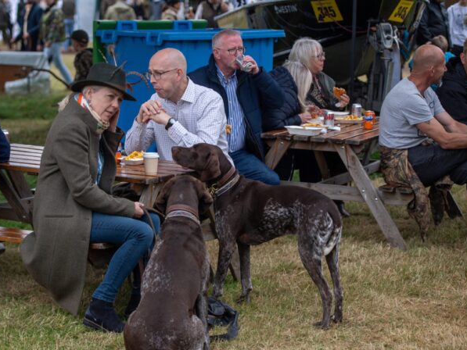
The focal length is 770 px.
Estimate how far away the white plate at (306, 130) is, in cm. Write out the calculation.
Endpoints: (284, 128), (327, 130)
Actual size ≈ 35.6 cm
Size in pixels = √((327 − 284)² + (130 − 128)²) = 43 px
Depth = focal length × actual size / size in pixels = 770 × 35.6 / 43 = 637.5 cm
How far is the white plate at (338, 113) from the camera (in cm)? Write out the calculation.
Endpoints: (326, 111), (349, 112)
Actual size ≈ 21.8 cm
Size in pixels = √((349 − 326)² + (112 − 111)²) = 23 px
Depth = focal length × actual size / size in pixels = 770 × 21.8 / 23 = 729.8 cm
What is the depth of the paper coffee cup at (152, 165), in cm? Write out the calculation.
Endpoints: (151, 152), (151, 175)
Actual size ≈ 15.2 cm
Size in pixels = 175 − 152 = 23 px
Depth = focal length × actual size / size in pixels = 770 × 15.2 / 23 = 508.9 cm
